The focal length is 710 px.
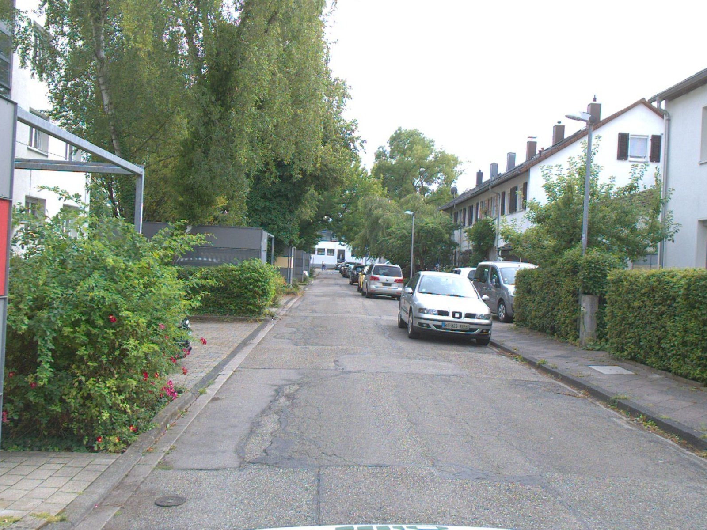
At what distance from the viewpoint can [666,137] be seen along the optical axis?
19329 millimetres

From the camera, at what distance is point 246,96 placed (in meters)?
16.3

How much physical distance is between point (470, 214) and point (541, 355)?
114 ft

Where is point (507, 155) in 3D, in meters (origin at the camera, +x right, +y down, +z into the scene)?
(11.36, -7.72, 52.65)

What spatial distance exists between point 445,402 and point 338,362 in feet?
10.4

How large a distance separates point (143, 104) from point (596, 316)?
1271 centimetres

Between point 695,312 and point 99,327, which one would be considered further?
point 695,312

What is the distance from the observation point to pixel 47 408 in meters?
5.70

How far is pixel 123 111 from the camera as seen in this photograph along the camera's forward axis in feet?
59.0

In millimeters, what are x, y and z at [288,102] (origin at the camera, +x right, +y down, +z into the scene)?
(-1596, -3821, 17557)

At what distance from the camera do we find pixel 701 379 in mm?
9886

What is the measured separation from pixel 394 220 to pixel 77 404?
44.7 metres

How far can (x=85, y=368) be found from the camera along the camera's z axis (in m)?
5.84

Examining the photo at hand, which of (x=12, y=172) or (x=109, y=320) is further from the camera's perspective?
(x=109, y=320)

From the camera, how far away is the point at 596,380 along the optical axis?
1005 centimetres

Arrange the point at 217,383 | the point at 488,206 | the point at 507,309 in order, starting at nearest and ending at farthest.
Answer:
1. the point at 217,383
2. the point at 507,309
3. the point at 488,206

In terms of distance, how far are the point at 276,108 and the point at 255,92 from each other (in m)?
0.87

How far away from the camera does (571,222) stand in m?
16.6

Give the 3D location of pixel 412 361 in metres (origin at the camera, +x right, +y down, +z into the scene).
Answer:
(0.95, 1.47, 11.44)

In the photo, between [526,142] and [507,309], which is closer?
[507,309]

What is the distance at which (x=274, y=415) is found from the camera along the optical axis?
7.20m

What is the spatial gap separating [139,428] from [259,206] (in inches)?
1099

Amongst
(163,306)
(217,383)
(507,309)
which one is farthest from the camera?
(507,309)
